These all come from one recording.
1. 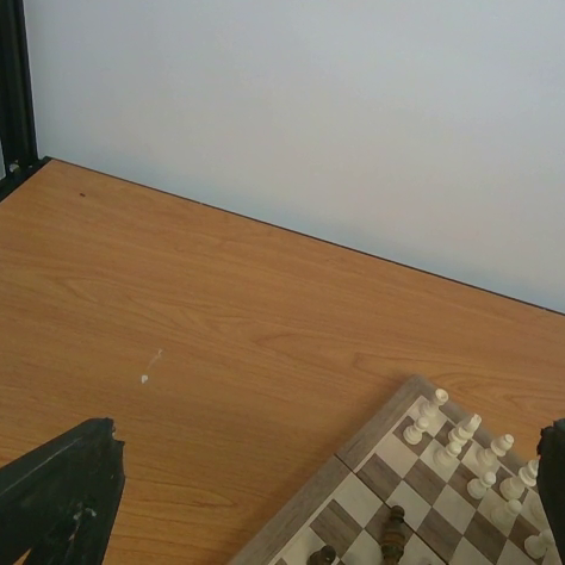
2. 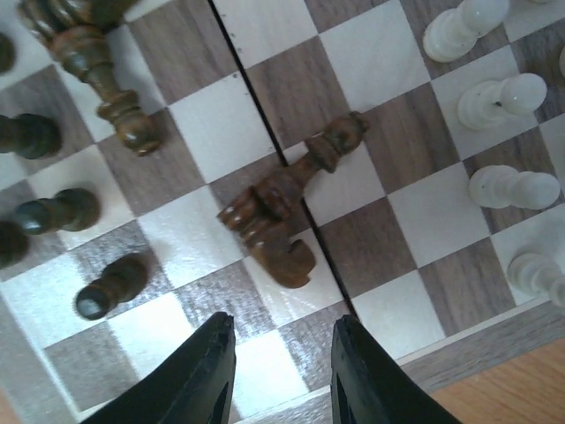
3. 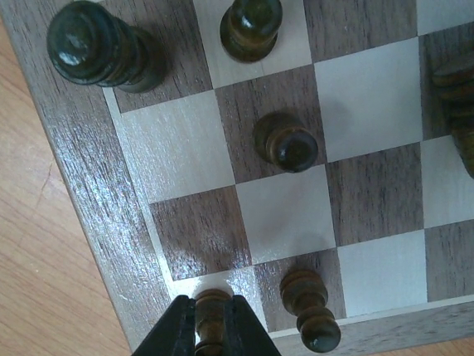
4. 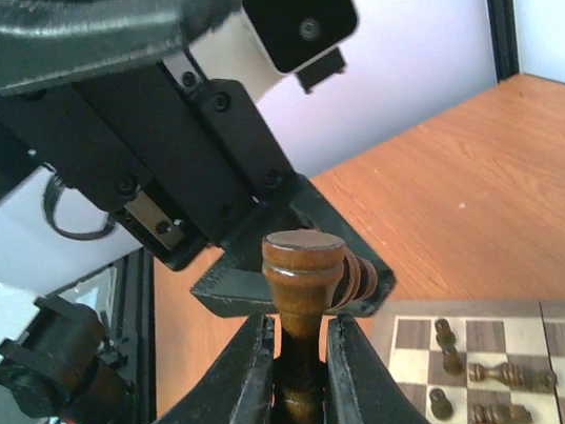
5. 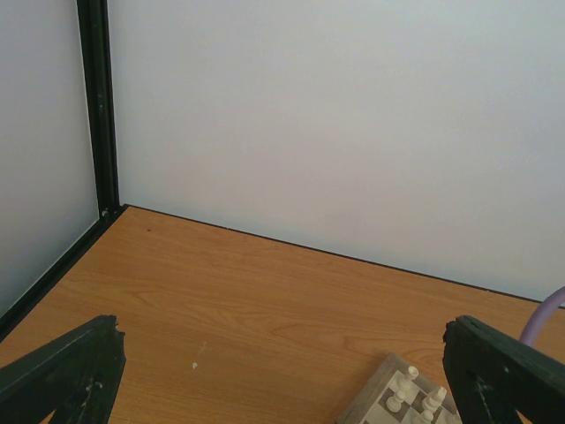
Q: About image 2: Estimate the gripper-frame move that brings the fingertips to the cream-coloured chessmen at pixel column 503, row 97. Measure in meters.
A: right 0.063 m / up 0.056 m / forward 0.035 m
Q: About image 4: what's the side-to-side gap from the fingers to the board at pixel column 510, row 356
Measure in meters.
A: right 0.162 m
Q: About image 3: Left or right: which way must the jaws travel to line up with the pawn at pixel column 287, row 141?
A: right
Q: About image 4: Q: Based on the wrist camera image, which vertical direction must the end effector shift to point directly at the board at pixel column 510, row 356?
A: down
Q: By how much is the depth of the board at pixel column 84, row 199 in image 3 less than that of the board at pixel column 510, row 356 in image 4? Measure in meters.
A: 0.210 m
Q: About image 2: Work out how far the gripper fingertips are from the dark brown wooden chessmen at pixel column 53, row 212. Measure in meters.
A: 0.079 m
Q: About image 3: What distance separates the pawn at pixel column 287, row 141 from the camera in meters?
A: 0.076 m
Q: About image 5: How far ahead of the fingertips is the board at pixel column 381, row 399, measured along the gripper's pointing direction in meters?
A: 0.210 m
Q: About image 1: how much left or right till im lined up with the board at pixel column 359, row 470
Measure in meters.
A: right 0.024 m
